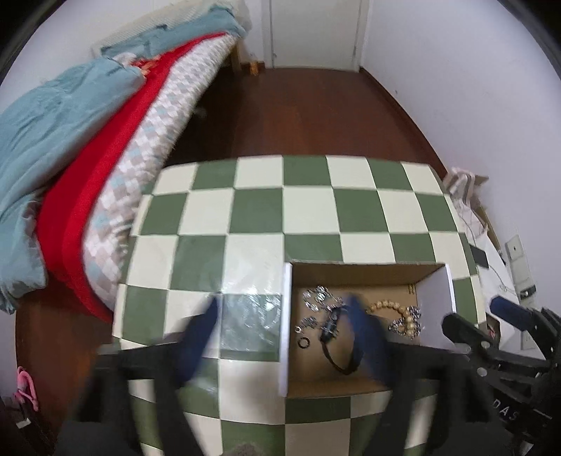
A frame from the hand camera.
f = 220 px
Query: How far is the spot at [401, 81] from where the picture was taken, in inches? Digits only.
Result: 41.3
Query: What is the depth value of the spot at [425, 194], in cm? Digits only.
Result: 32.1
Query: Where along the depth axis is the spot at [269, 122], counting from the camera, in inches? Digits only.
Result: 44.6
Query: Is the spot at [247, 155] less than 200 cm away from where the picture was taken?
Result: yep
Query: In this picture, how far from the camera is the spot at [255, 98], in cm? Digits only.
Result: 129.4
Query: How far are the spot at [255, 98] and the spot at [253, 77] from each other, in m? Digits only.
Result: 0.484
